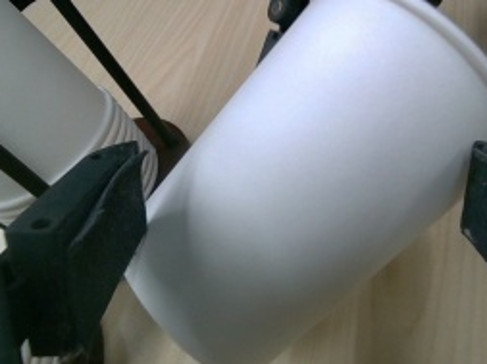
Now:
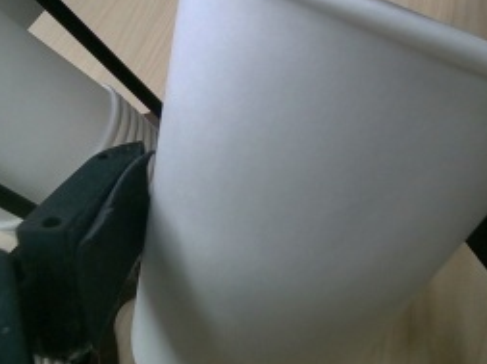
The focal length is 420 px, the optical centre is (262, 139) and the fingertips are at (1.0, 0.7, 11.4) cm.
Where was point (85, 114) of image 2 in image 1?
[81, 114]
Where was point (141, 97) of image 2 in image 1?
[135, 101]
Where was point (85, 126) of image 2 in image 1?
[79, 125]
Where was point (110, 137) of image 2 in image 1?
[101, 139]
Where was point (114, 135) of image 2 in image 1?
[105, 137]
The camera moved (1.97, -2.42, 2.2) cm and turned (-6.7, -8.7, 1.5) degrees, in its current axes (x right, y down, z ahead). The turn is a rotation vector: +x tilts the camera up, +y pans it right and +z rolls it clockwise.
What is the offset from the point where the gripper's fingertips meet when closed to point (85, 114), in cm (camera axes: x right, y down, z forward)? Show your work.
In image 1: (81, 114)
Lens distortion: small
With the camera's turn undone = (81, 114) rotated by (6.7, 8.7, -1.5) degrees = (150, 70)
Parallax in x = 150 - 85 = 65 px
Pixels from centre = 150 - 262 = -112 px
Depth = (focal length * move right - pixels from centre * move ahead) / parallax = (420 * 1.97 - (-112) * 2.2) / 65 = (827.4 - (-246.4)) / 65 = 1073.8 / 65 = 16.5 cm
Right of the camera = (x - centre x) * depth / focal length = (85 - 262) * 16.5 / 420 = -7.0 cm
Down from the camera = (y - centre y) * depth / focal length = (114 - 139) * 16.5 / 420 = -1.0 cm
Offset = (right, down, depth) - fingertips = (-7.0, -1.0, 16.5) - (1.0, 0.7, 11.4) = (-8.0, -1.7, 5.1) cm
Between the fingers? no
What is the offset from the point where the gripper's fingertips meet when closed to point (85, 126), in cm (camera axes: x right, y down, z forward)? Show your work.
In image 1: (79, 125)
Lens distortion: small
With the camera's turn undone = (79, 125) rotated by (6.7, 8.7, -1.5) degrees = (148, 81)
Parallax in x = 148 - 85 = 63 px
Pixels from centre = 148 - 262 = -114 px
Depth = (focal length * move right - pixels from centre * move ahead) / parallax = (420 * 1.97 - (-114) * 2.2) / 63 = (827.4 - (-250.8)) / 63 = 1078.2 / 63 = 17.1 cm
Right of the camera = (x - centre x) * depth / focal length = (85 - 262) * 17.1 / 420 = -7.2 cm
Down from the camera = (y - centre y) * depth / focal length = (126 - 139) * 17.1 / 420 = -0.5 cm
Offset = (right, down, depth) - fingertips = (-7.2, -0.5, 17.1) - (1.0, 0.7, 11.4) = (-8.2, -1.2, 5.7) cm
Between the fingers? no
